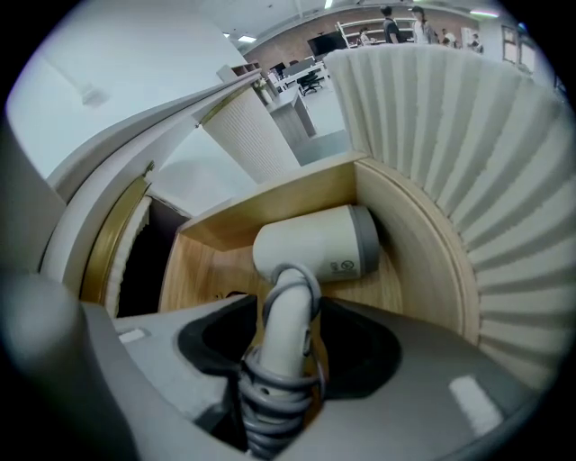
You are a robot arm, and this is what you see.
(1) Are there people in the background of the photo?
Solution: Yes, a few people can be seen in the background at the top.
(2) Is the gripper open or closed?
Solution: The gripper is open, with a gap between its two black finger pads.
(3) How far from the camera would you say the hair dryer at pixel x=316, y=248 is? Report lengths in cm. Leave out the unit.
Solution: 11.3
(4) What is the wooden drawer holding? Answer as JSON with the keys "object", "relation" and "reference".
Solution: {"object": "hair dryer", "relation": "in", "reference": "wooden drawer"}
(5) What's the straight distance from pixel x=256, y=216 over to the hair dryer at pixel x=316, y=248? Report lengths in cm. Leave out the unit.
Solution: 8.4
